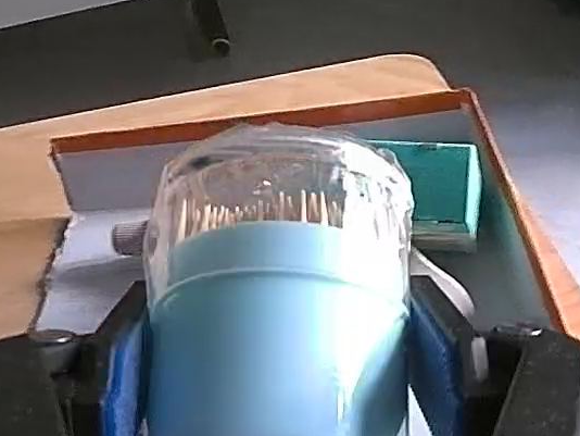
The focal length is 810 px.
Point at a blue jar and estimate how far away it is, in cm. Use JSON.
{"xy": [272, 353], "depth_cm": 10.6}
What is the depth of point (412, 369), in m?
0.116
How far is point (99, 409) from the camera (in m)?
0.094
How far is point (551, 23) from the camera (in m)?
1.384
